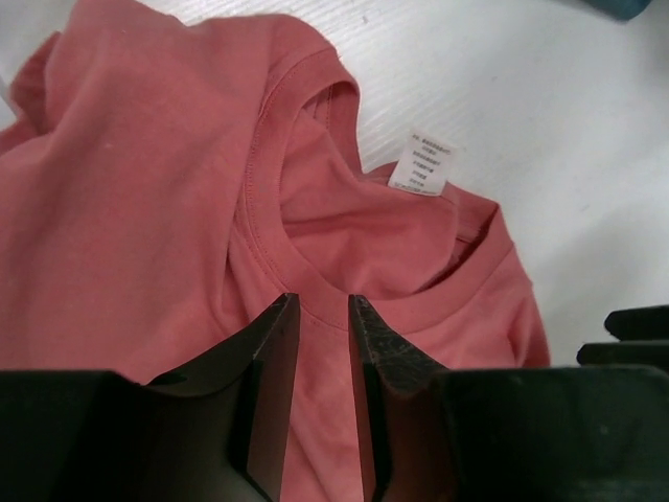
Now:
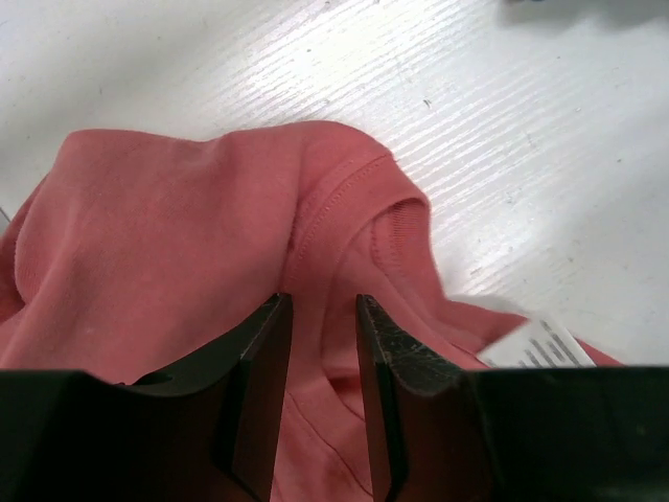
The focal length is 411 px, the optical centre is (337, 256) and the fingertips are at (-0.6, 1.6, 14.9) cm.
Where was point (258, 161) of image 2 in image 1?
[237, 42]
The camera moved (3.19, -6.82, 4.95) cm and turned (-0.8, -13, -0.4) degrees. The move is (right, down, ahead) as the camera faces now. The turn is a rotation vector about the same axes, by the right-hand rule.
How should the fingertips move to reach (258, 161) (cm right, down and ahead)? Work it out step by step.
Same point in image 1: (237, 42)
Lens distortion: small
Without the rotation = (237, 42) rotated by (0.8, 13, 0.4) degrees = (333, 40)
Parallax in y = 40 - 161 = -121 px
Pixels from centre = 40 - 256 = -216 px
Depth = (focal length * move down - pixels from centre * move ahead) / parallax = (411 * (-6.82) - (-216) * 4.95) / (-121) = (-2803.02 - (-1069.2)) / (-121) = -1733.82 / (-121) = 14.3 cm
Right of the camera = (x - centre x) * depth / focal length = (258 - 337) * 14.3 / 411 = -2.7 cm
Down from the camera = (y - centre y) * depth / focal length = (161 - 256) * 14.3 / 411 = -3.3 cm
Offset = (right, down, depth) - fingertips = (-2.7, -3.3, 14.3) - (-0.6, 1.6, 14.9) = (-2.1, -4.9, -0.6) cm
Between the fingers? no
